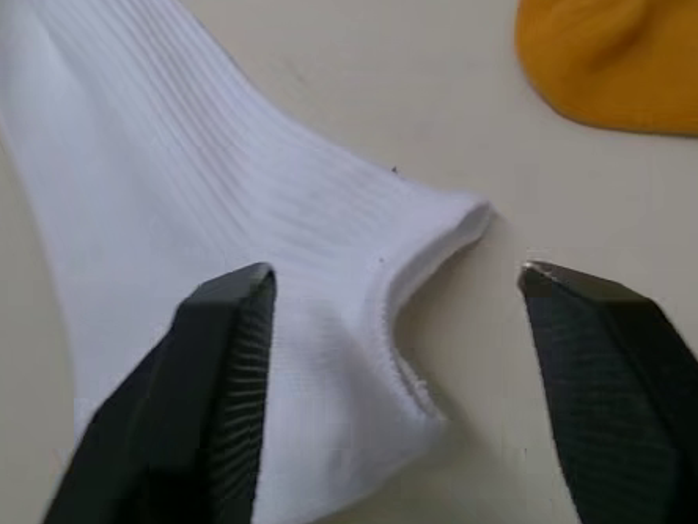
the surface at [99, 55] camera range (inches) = 7.4
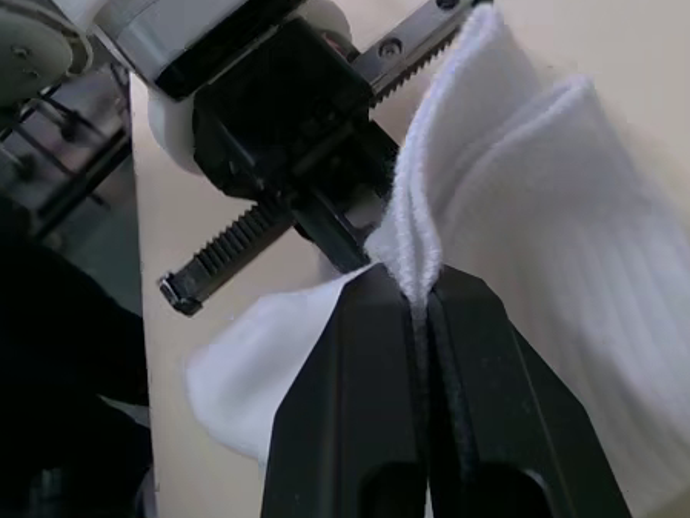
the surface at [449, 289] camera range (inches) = 3.1
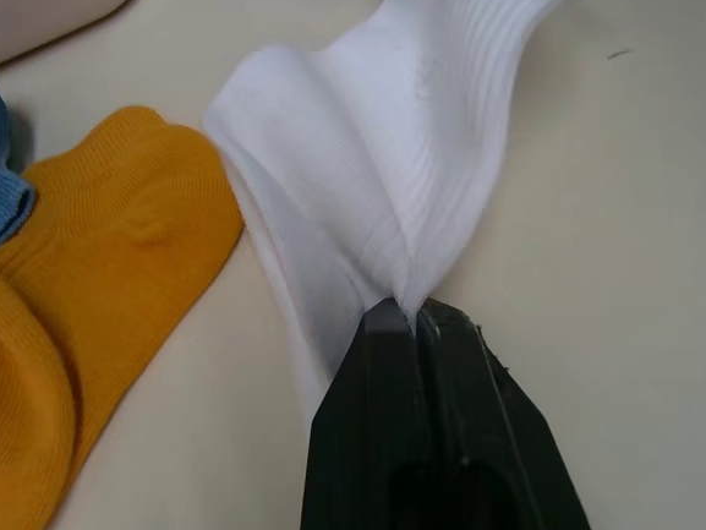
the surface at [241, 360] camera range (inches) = 4.3
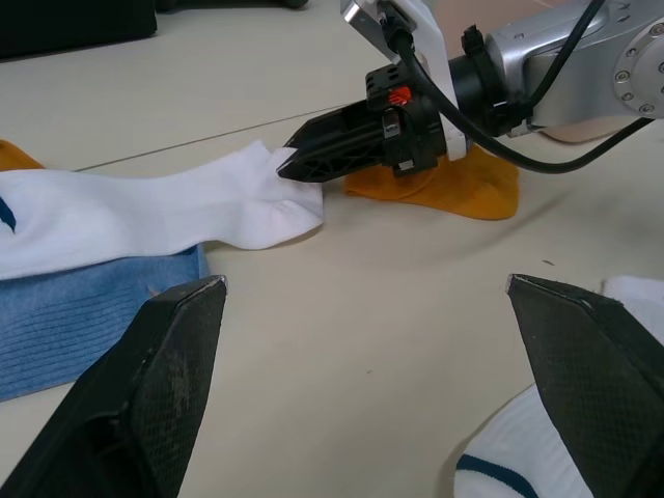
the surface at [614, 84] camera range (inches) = 8.2
